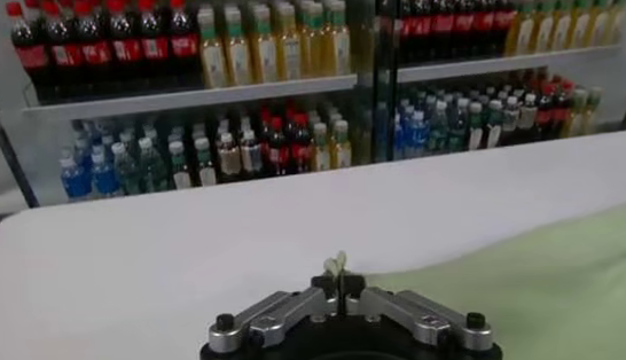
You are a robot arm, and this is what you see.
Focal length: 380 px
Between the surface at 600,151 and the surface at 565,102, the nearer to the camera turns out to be the surface at 600,151.
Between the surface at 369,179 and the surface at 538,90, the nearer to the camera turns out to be the surface at 369,179.
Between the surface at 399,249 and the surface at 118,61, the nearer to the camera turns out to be the surface at 399,249.
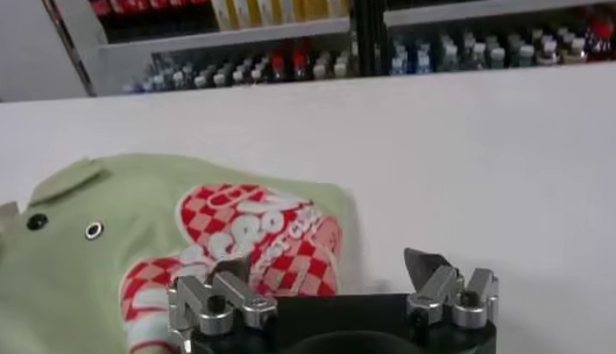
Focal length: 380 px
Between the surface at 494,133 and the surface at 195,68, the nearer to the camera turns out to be the surface at 494,133.
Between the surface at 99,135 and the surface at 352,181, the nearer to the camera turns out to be the surface at 352,181.
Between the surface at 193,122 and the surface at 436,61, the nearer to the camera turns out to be the surface at 193,122.
